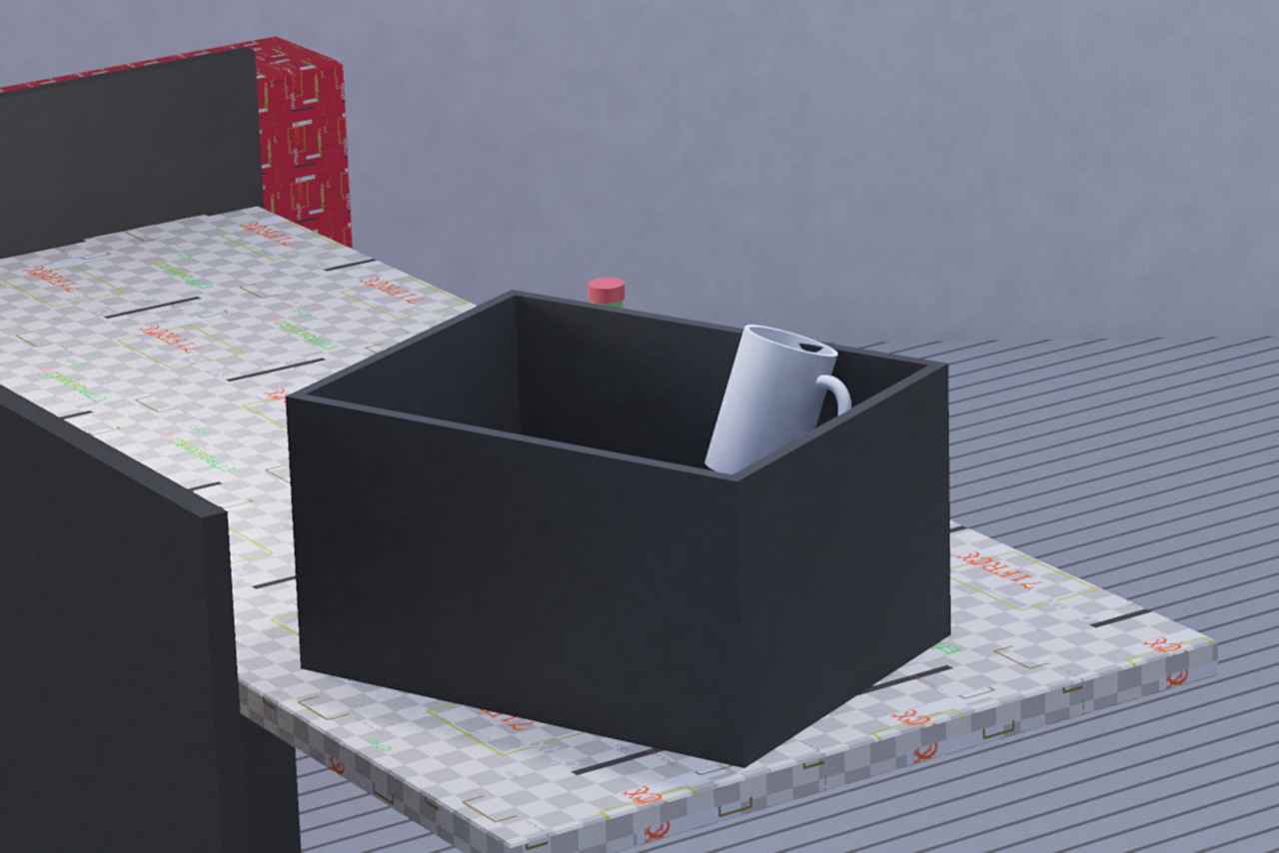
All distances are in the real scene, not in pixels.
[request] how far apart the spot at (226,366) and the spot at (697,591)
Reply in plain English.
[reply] That's roughly 1.04 m.
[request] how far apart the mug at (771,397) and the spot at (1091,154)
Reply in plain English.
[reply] That's roughly 3.55 m.
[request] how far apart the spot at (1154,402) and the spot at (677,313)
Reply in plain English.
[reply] That's roughly 0.75 m.
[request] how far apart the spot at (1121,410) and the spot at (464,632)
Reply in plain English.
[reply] That's roughly 3.42 m.
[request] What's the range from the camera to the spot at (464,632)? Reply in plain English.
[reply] 3.67 m from the camera.
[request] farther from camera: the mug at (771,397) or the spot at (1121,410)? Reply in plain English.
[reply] The spot at (1121,410), I'd say.
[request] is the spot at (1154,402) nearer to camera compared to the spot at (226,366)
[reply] No
